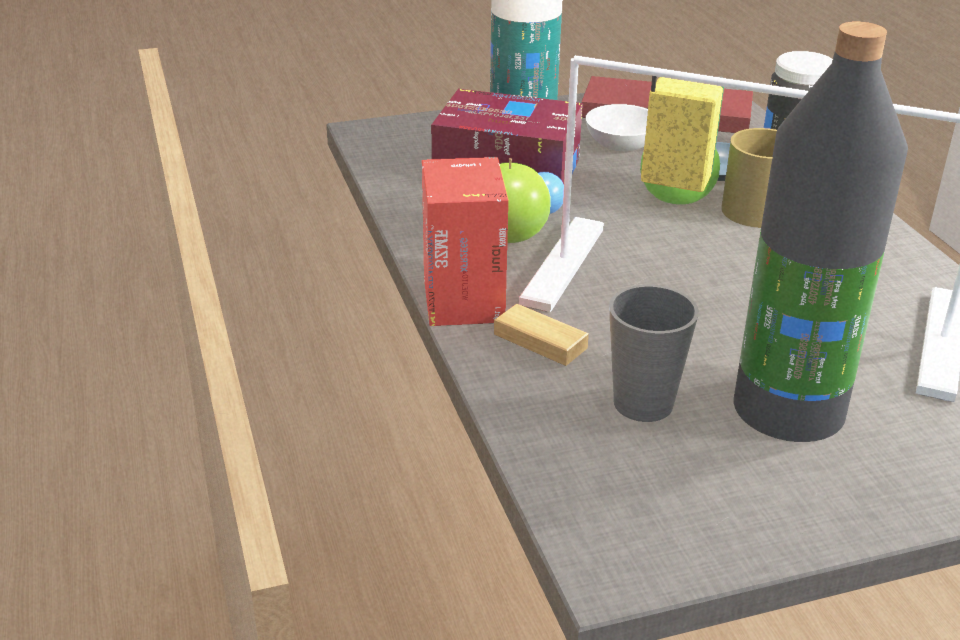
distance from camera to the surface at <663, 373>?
It's 35.2 inches away.
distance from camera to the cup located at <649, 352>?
It's 34.7 inches away.
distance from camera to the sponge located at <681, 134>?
It's 39.5 inches away.
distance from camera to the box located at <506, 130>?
It's 47.7 inches away.
